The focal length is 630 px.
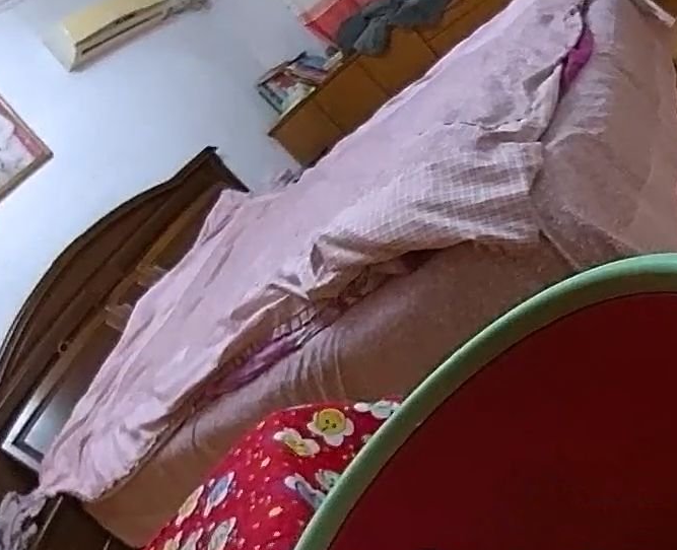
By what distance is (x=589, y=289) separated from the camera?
23.6 centimetres

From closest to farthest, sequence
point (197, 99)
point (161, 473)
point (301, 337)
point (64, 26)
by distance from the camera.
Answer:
point (301, 337) → point (161, 473) → point (64, 26) → point (197, 99)

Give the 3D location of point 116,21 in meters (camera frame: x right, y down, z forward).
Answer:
(-1.315, -1.447, 3.201)

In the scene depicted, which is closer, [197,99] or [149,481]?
[149,481]

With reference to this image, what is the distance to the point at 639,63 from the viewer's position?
1.378 m

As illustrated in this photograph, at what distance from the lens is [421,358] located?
0.861 metres

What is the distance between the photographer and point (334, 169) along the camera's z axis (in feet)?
6.586

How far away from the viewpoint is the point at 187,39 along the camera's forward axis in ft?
12.058

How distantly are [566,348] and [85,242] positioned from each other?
275.9 centimetres

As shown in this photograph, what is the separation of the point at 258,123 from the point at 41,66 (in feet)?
4.627

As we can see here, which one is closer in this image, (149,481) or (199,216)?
(149,481)

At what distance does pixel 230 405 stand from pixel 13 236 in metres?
1.906

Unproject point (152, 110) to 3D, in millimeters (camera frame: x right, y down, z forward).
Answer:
(-1058, -931, 3316)

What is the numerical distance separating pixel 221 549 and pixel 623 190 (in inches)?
29.91

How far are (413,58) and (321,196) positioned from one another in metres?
1.724

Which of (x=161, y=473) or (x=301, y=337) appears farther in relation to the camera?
(x=161, y=473)

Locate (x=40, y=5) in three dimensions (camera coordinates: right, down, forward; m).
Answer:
(-1.761, -1.565, 3.040)

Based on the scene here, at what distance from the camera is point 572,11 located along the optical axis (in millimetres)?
1468

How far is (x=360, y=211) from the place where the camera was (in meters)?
0.863

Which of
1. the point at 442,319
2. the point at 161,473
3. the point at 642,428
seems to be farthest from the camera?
the point at 161,473

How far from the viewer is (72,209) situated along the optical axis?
2.781 meters

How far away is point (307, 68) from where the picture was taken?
12.233 ft

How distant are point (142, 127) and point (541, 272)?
2945 millimetres
